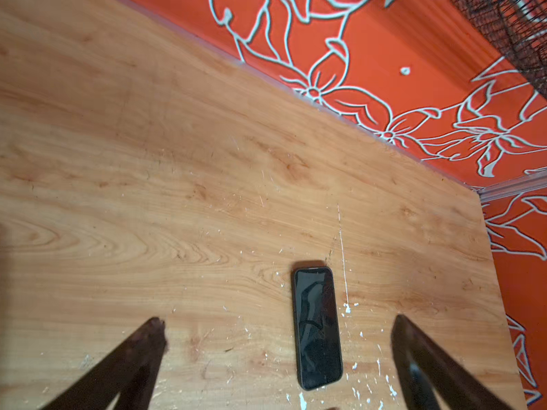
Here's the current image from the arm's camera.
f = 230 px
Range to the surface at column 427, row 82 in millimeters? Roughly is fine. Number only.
443
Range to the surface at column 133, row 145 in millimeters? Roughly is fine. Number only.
300
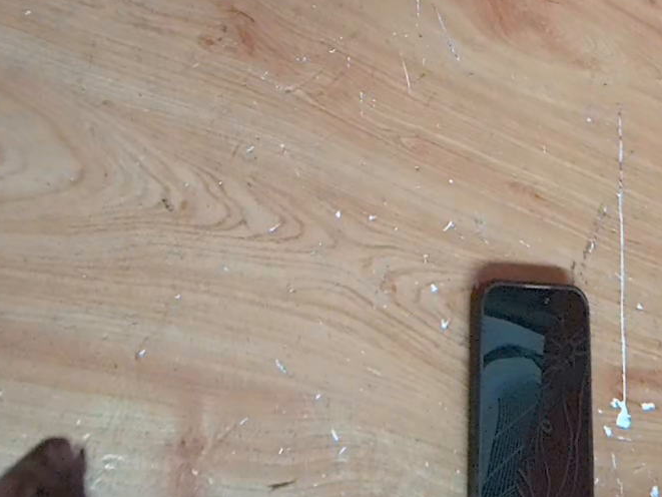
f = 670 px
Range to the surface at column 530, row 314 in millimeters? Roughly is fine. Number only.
371
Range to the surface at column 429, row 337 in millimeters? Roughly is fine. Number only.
359
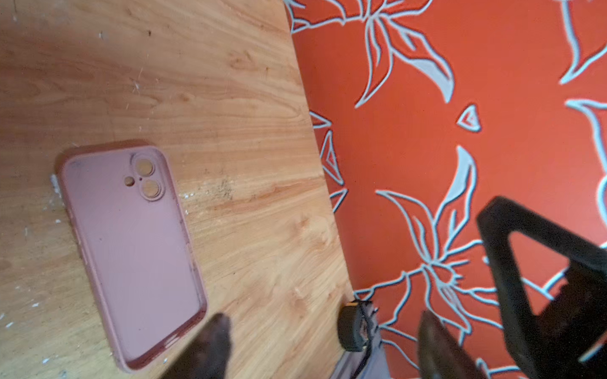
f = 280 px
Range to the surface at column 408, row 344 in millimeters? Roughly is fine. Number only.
569
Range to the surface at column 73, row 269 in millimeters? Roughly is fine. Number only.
200
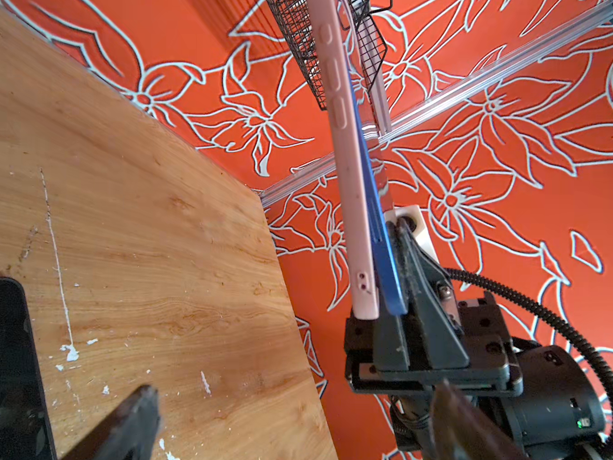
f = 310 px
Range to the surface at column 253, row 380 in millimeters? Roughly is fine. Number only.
487
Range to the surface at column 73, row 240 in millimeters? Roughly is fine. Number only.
294
